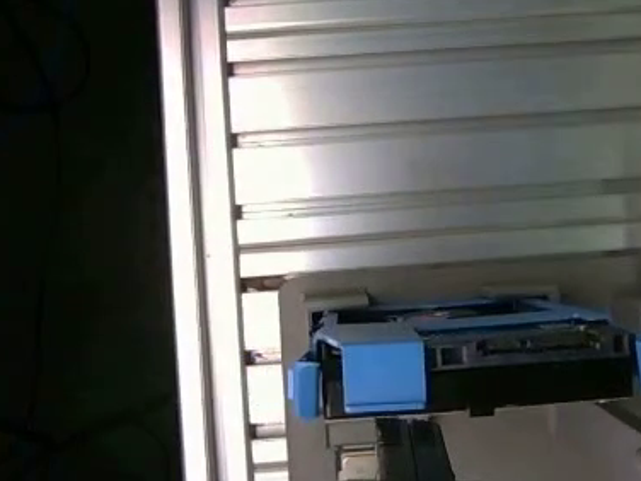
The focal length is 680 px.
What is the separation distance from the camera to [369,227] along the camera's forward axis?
0.371m

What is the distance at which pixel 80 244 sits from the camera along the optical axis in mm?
1201

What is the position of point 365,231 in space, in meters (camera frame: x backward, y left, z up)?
(-0.371, -0.025, 0.006)

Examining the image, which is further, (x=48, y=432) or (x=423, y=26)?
(x=48, y=432)

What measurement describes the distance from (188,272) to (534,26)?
0.236 m

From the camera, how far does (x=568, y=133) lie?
36.6 cm

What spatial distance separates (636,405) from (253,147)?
0.829 feet

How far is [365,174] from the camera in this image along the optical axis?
370 millimetres

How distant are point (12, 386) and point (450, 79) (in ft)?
3.572

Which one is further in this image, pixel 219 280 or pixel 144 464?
pixel 144 464

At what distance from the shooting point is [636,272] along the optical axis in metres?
0.361

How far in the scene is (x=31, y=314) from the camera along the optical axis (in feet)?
3.954

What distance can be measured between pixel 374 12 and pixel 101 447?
105.2 cm

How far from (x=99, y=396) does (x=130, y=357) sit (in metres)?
0.085

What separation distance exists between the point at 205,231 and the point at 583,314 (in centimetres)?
20.7

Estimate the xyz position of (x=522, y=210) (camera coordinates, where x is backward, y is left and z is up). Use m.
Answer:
(-0.367, -0.112, 0.017)

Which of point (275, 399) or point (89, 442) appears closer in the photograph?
point (275, 399)

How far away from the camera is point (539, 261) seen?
0.366 m

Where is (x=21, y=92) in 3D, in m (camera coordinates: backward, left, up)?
(-1.199, 0.525, 0.261)

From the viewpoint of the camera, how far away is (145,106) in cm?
119.4

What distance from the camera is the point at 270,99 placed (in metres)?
0.371
